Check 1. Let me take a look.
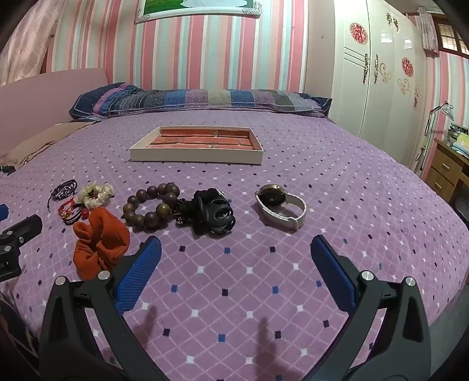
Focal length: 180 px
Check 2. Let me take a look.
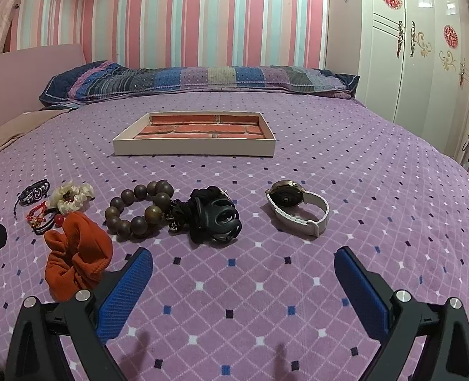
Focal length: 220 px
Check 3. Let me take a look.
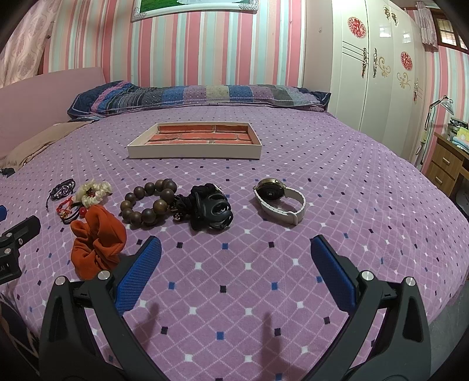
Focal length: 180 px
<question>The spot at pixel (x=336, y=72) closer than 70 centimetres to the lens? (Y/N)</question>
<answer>N.</answer>
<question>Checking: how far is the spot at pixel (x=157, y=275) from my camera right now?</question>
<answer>16.7 centimetres.</answer>
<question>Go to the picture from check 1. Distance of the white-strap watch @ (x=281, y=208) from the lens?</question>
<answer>28.1 centimetres.</answer>
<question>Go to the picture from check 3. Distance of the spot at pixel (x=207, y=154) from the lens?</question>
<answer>41.3 centimetres.</answer>
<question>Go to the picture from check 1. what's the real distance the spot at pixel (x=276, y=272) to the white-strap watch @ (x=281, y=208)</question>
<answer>12.0 centimetres.</answer>
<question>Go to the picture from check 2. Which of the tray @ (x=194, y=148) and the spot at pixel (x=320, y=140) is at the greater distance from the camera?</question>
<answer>The spot at pixel (x=320, y=140).</answer>
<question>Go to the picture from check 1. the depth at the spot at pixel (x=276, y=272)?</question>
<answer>18.2 centimetres.</answer>
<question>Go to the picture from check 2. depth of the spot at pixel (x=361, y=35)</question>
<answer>99.9 centimetres.</answer>
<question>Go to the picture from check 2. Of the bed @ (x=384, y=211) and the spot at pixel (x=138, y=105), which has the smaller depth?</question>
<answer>The bed @ (x=384, y=211).</answer>
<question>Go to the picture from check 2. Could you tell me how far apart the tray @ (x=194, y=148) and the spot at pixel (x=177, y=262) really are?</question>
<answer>26.0 centimetres.</answer>
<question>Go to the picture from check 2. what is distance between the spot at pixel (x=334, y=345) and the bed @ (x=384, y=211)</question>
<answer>21.2 centimetres.</answer>
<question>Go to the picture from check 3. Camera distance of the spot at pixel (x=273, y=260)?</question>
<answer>18.6 centimetres.</answer>
